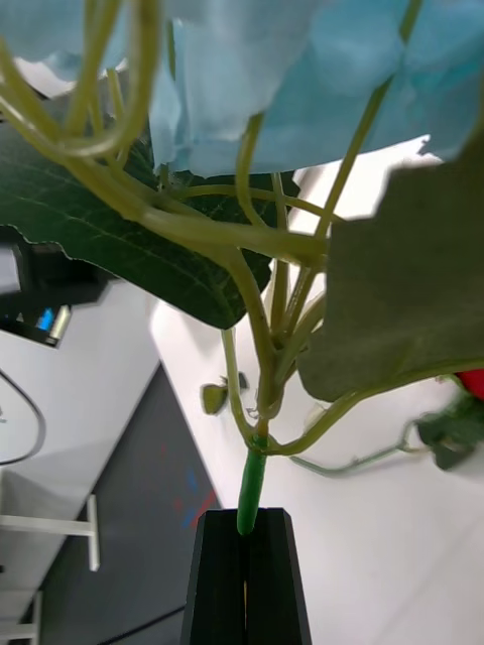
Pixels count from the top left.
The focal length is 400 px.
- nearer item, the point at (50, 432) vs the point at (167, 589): point at (167, 589)
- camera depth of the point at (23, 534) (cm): 304
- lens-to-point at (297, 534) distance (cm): 44
